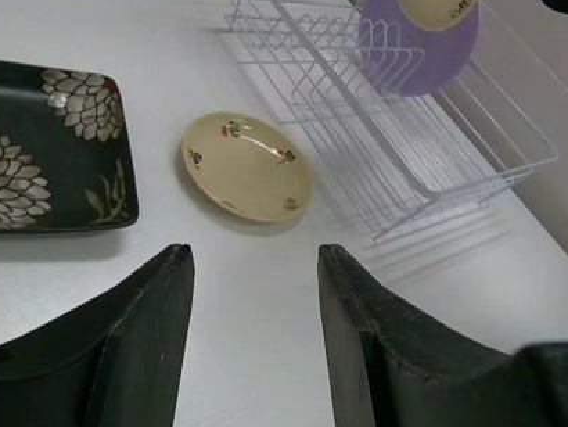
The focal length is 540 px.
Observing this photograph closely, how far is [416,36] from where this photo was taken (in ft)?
2.519

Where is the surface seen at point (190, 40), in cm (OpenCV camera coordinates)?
(-12.1, -22.3, 69.0)

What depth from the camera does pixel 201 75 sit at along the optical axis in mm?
656

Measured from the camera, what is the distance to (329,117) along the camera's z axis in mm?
731

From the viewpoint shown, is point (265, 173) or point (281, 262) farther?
point (265, 173)

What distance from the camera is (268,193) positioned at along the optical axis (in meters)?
0.579

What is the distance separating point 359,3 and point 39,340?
3.374 feet

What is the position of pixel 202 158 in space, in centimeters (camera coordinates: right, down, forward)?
(-8.5, -5.8, 56.7)

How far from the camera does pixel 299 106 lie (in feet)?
2.340

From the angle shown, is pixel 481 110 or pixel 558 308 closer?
pixel 558 308

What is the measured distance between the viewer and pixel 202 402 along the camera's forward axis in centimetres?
41.6

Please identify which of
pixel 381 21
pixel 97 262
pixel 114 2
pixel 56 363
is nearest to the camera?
pixel 56 363

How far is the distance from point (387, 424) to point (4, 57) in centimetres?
57.8

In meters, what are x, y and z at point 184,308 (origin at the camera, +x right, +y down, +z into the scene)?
(-0.025, 0.024, 0.137)

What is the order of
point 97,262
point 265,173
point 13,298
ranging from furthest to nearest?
1. point 265,173
2. point 97,262
3. point 13,298

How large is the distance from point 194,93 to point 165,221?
19.6 cm

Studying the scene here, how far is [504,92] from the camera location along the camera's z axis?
2.855ft

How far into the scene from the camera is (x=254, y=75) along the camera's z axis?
706 millimetres

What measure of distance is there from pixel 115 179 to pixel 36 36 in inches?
8.45

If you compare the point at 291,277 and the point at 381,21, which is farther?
the point at 381,21

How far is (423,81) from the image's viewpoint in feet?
2.539

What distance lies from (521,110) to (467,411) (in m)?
0.907

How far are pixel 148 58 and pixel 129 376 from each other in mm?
597
